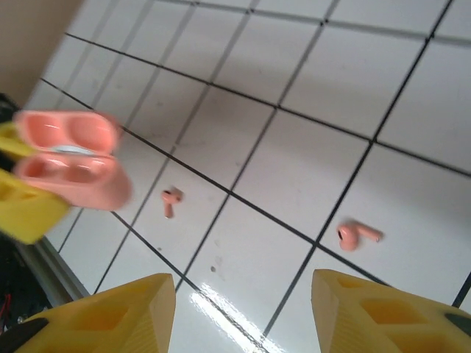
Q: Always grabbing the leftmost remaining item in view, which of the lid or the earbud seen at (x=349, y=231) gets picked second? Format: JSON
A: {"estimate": "the earbud"}
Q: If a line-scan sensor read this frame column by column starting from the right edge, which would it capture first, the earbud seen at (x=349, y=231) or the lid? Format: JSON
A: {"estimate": "the earbud"}
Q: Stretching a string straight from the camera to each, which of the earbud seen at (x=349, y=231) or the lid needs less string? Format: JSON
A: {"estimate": "the lid"}
